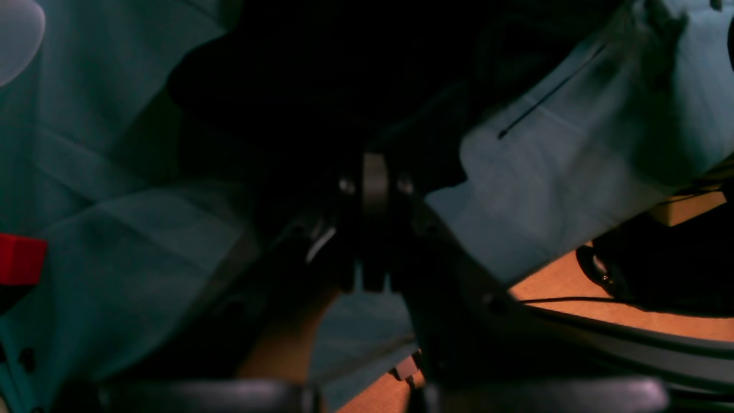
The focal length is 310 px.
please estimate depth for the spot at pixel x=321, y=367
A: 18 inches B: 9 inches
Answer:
B
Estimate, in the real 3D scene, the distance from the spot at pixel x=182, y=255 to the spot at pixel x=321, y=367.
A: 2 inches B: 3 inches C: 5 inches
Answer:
C
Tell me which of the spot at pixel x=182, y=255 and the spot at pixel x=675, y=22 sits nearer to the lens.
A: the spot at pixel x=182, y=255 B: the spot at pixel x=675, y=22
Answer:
A
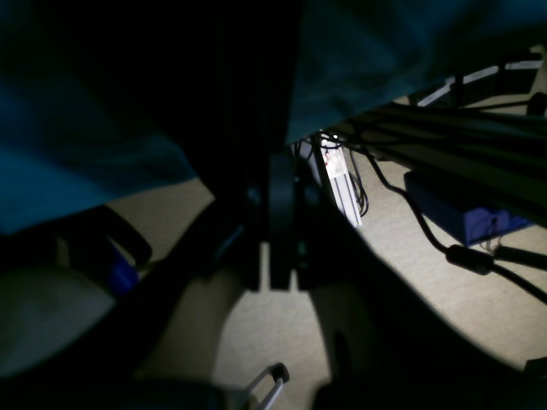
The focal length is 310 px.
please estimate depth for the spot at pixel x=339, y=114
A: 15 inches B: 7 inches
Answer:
B
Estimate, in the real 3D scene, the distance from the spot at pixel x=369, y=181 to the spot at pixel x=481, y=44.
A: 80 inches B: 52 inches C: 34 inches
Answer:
C
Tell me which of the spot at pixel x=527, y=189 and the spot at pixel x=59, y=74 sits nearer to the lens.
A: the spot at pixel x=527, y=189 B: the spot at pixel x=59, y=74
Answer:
B
